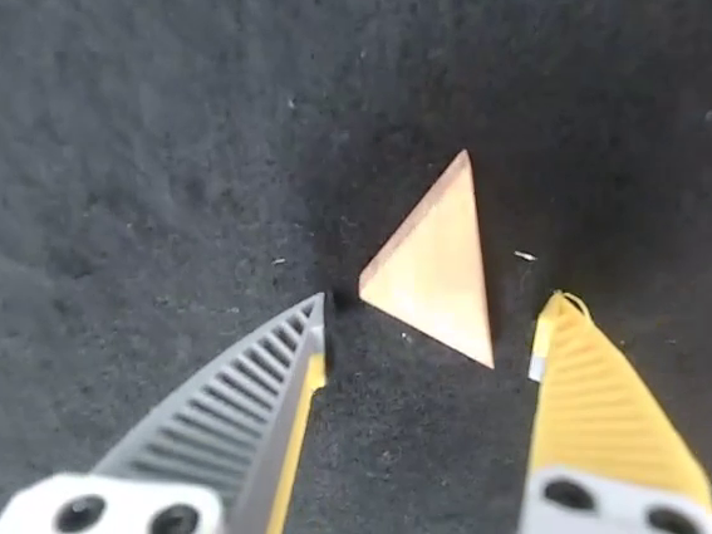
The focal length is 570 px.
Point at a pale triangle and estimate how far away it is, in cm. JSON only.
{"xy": [437, 263], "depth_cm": 10.9}
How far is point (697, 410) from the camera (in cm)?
13.8
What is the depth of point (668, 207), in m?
0.109
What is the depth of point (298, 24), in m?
0.091
